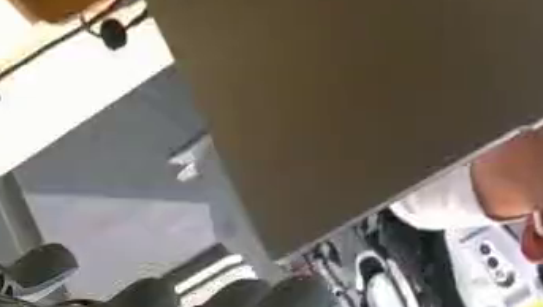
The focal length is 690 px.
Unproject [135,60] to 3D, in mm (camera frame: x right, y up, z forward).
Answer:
(-128, 86, 626)

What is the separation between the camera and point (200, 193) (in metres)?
4.307

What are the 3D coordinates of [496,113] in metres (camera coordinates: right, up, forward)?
(0.098, 0.019, 0.328)

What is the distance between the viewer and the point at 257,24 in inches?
15.36

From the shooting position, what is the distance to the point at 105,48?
0.569 metres

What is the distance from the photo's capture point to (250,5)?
0.396 meters

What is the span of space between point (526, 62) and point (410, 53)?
0.051 metres

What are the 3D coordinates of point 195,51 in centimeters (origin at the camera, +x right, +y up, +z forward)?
(-4.6, 6.0, 39.9)

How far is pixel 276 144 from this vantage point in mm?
359

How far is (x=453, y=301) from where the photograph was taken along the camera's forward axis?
6.588 ft

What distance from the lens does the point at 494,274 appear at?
1.993 meters

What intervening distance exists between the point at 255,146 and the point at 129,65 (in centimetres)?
30.2

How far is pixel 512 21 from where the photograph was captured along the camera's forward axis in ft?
1.123

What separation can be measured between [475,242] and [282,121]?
1763 millimetres

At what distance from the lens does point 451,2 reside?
0.356 m
